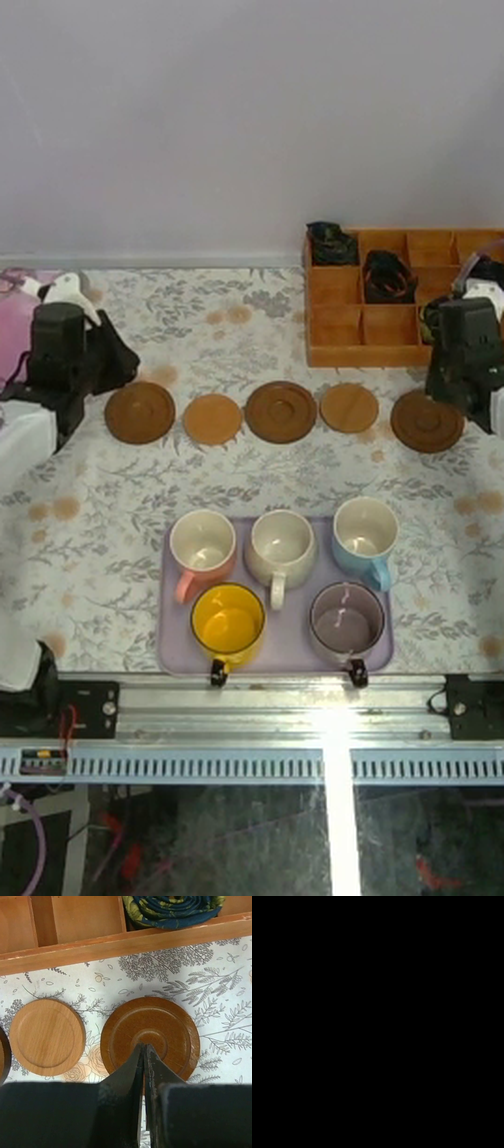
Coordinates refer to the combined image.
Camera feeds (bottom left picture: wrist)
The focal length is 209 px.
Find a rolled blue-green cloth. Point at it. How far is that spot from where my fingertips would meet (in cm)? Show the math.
Where the fingertips would meet: at (144, 1048), depth ≈ 14.9 cm
Rolled blue-green cloth: at (173, 905), depth ≈ 19.0 cm
Forward = object depth − fingertip depth = 19.0 − 14.9 = 4.1 cm
Right of the fingertips ≈ 2.6 cm
Down from the fingertips ≈ -12.6 cm
Distance = √(forward² + right² + down²) = √(4.1² + 2.6² + (-12.6)²) = 13.5 cm
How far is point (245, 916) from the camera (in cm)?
17.8
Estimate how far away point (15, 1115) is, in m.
0.031
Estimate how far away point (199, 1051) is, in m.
0.223
